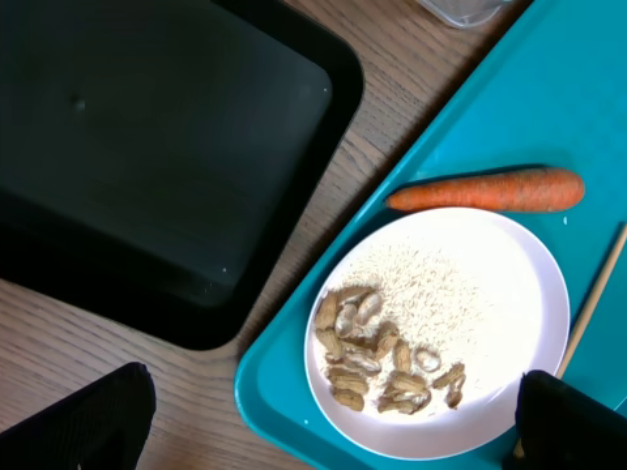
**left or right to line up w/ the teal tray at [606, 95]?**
Right

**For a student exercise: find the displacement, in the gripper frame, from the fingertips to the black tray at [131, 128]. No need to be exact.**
Left 5 inches, up 1 inch, forward 7 inches

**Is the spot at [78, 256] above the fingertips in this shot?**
Yes

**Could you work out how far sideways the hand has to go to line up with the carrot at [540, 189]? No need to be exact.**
Right 5 inches

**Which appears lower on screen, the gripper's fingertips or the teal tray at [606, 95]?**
The gripper's fingertips

